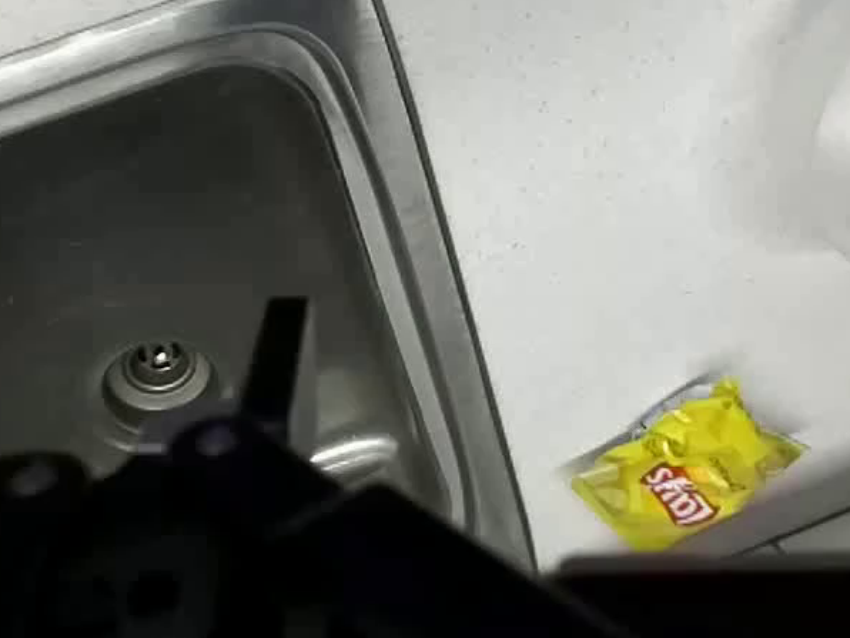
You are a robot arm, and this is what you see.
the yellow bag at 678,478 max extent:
13.0 cm
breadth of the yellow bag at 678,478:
8.8 cm
